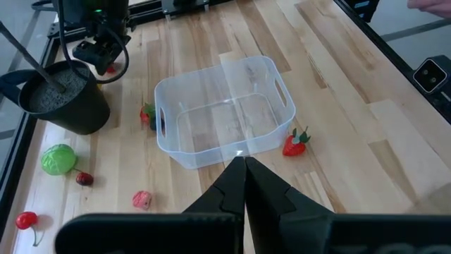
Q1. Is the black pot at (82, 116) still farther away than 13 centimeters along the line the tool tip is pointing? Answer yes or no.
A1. yes

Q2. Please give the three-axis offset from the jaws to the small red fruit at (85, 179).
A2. left: 23.9 centimeters / down: 14.4 centimeters / forward: 21.7 centimeters

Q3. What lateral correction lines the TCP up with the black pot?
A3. left: 25.8 centimeters

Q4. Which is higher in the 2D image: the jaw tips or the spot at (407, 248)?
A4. the jaw tips

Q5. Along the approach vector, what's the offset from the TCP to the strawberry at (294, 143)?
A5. 22.3 centimeters

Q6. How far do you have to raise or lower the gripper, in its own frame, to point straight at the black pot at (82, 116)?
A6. down: 5.5 centimeters

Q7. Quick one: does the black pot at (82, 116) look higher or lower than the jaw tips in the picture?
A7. higher

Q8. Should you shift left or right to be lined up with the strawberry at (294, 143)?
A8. right

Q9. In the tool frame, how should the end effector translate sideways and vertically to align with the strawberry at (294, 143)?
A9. right: 9.2 centimeters / down: 8.4 centimeters

